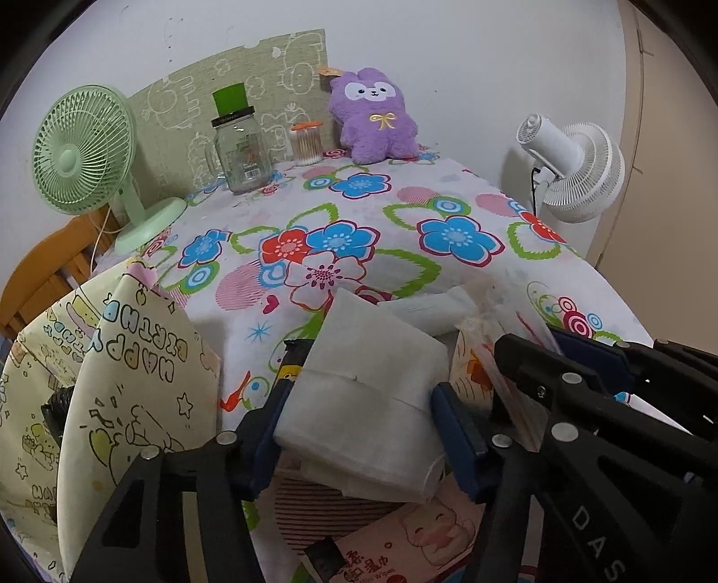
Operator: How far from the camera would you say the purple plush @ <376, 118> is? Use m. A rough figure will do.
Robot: Approximately 0.36 meters
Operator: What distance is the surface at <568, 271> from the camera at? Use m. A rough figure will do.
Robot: Approximately 0.20 meters
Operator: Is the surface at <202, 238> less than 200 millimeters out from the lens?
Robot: No
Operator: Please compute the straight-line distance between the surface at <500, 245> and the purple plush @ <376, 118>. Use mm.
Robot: Approximately 304 millimeters
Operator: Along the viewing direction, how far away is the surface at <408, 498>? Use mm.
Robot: Approximately 94 millimeters
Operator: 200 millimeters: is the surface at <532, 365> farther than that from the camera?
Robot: No
